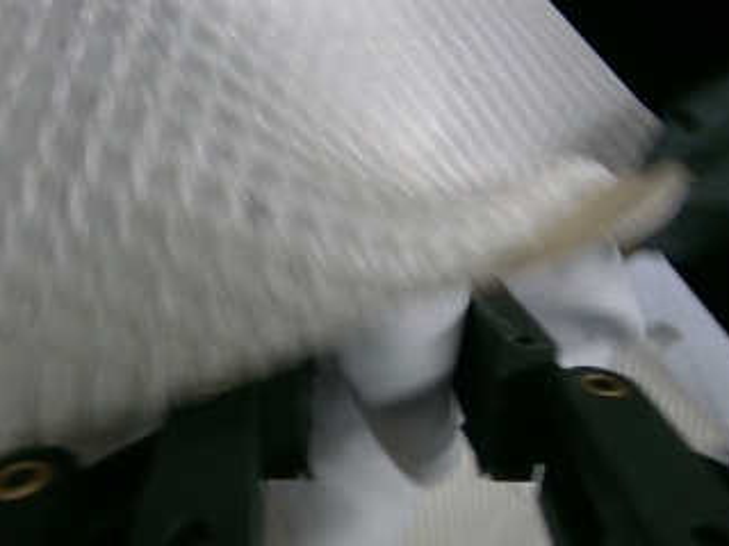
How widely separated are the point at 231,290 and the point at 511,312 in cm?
4.5

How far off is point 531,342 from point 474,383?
0.012 meters

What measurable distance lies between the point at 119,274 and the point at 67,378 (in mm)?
20

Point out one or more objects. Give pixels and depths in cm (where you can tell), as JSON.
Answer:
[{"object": "raised mesh", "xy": [135, 171]}, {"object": "cloth", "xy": [399, 385], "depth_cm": 8.3}]

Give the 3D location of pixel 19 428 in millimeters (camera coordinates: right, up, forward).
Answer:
(-54, -24, 73)

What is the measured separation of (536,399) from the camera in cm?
7.4

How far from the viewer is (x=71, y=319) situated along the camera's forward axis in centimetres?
7.4

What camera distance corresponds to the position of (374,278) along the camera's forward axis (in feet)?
0.249

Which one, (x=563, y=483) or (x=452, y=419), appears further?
(x=452, y=419)

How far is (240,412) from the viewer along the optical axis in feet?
0.216

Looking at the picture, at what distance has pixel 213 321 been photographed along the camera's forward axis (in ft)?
0.238

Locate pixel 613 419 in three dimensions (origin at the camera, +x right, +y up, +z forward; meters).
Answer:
(0.031, -0.018, 0.063)

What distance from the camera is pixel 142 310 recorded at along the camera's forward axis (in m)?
0.072

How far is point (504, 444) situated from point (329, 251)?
0.039 m

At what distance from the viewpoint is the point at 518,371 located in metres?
0.073

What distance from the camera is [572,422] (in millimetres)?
65
